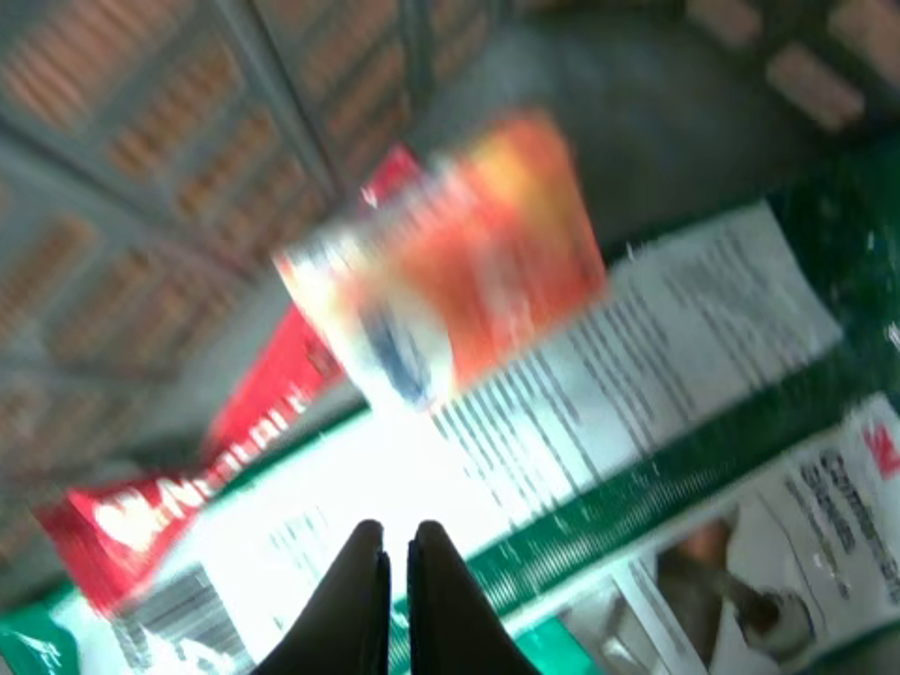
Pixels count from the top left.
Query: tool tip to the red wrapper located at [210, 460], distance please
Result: 97 mm
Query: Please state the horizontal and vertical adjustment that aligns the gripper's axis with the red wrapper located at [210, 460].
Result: left 52 mm and down 38 mm
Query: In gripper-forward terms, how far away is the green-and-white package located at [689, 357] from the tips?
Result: 84 mm
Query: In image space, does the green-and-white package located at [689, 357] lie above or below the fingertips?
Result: above
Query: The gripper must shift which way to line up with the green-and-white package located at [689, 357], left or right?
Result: right
